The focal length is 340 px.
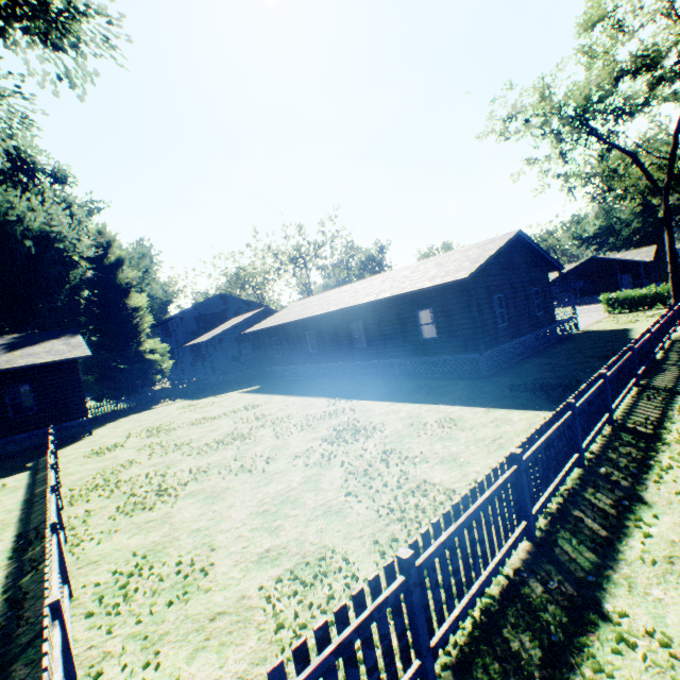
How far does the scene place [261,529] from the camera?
6.34 meters

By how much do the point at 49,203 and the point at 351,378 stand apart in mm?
30428

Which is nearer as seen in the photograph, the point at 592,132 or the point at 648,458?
the point at 648,458

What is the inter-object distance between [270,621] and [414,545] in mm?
2408

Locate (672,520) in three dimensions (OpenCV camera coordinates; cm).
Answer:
(455, 247, 466)

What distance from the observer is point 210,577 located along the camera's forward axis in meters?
5.27

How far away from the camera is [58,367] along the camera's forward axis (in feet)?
61.0

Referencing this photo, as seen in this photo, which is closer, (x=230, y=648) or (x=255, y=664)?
(x=255, y=664)

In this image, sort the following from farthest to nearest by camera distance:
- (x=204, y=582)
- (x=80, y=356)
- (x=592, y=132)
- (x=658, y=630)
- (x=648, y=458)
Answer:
(x=592, y=132) > (x=80, y=356) > (x=648, y=458) > (x=204, y=582) > (x=658, y=630)

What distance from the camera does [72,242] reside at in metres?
29.1

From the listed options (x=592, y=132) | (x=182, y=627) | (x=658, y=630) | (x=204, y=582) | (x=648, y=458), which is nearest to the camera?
(x=658, y=630)

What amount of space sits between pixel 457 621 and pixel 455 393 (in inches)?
415

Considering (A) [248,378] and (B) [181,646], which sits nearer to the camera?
(B) [181,646]

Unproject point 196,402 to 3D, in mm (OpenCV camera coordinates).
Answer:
(-10513, 4539, 24828)

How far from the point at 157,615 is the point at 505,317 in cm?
1735

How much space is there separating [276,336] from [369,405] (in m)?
15.8

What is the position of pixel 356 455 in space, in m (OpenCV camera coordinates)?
(0.43, 3.01, 8.89)

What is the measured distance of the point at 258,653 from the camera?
3824mm

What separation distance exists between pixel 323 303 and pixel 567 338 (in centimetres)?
1639

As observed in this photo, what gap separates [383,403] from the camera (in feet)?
46.4

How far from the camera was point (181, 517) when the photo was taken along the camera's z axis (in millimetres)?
7402

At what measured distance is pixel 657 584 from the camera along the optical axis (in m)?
3.75

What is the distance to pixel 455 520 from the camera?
148 inches
